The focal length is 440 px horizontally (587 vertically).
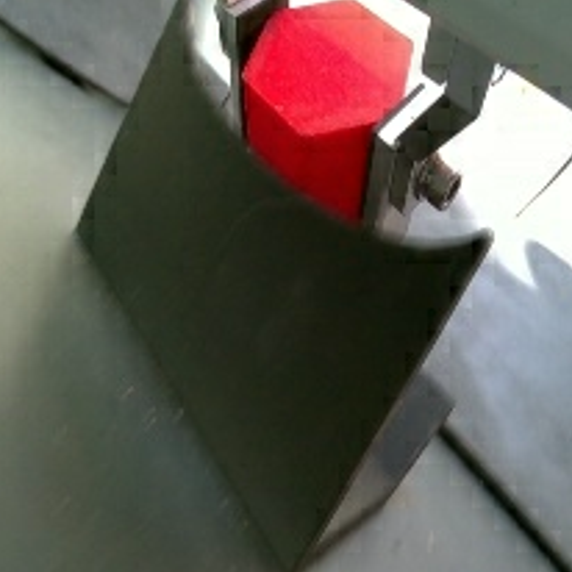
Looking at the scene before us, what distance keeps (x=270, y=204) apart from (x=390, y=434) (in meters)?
0.097

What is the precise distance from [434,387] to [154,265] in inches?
4.79

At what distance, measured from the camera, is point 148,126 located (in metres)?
0.147

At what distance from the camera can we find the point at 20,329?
0.103 m

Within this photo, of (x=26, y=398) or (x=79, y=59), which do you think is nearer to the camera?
(x=26, y=398)

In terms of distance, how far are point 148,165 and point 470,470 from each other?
255mm

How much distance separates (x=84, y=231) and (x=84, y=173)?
62mm

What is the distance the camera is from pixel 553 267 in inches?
15.09

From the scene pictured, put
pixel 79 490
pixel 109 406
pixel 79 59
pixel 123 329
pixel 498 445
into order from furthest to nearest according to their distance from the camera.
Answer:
pixel 79 59, pixel 498 445, pixel 123 329, pixel 109 406, pixel 79 490

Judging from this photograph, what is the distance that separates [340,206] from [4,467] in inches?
3.54

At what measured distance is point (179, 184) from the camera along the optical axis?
0.446 feet

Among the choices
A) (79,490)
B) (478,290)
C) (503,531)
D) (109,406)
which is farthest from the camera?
(478,290)

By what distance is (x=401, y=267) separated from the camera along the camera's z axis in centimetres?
9.8

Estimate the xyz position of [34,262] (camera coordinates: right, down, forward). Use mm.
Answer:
(-74, -5, 127)

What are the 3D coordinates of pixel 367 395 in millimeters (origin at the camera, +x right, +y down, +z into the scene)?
(19, 19, 99)

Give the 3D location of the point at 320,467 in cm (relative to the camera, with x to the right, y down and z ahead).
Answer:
(0.8, 3.2, 10.3)

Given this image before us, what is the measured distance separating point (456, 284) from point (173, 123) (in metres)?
0.096

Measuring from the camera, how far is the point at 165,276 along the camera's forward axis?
13.5cm

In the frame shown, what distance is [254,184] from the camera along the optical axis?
0.396 ft

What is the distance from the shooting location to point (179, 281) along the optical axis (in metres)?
0.131

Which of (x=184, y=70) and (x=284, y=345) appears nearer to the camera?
(x=284, y=345)

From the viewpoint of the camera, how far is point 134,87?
38.3cm

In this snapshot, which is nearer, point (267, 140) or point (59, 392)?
point (59, 392)
